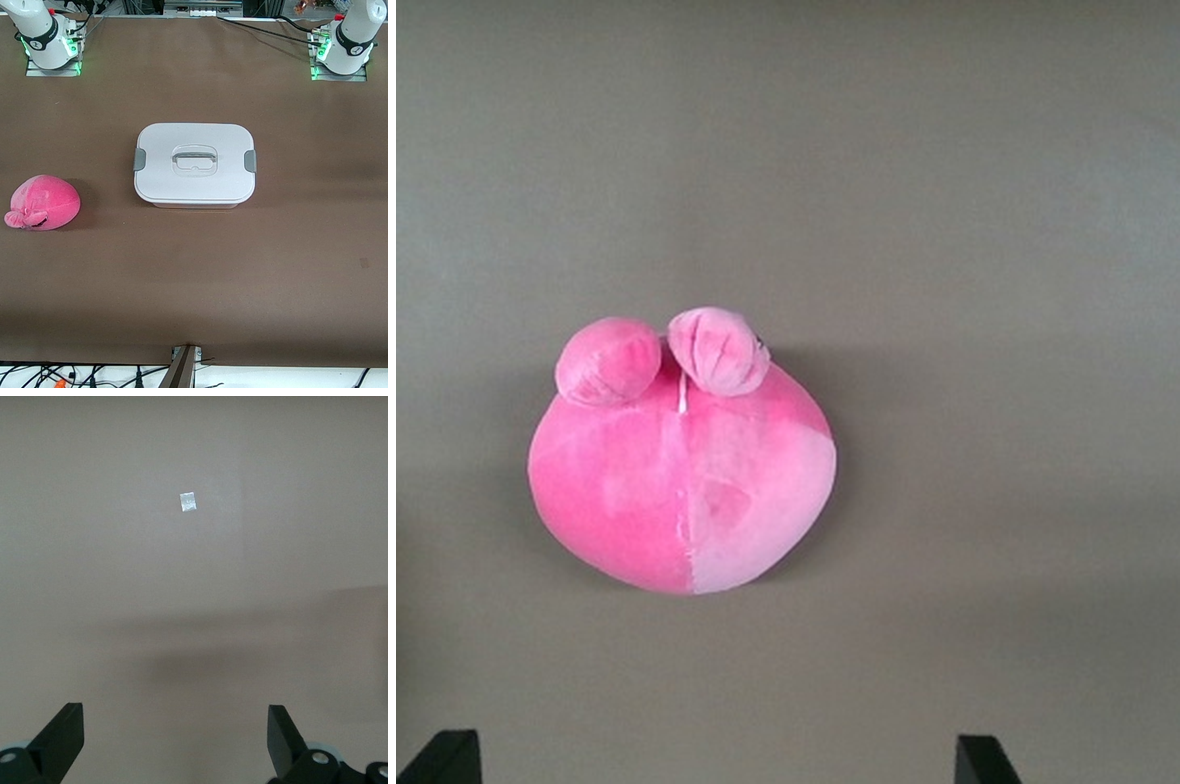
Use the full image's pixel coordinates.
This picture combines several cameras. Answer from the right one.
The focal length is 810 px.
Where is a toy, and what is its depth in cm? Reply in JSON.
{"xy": [687, 461], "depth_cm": 44.3}
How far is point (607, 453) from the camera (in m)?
0.451
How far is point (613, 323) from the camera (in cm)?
41.1
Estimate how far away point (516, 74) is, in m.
0.542
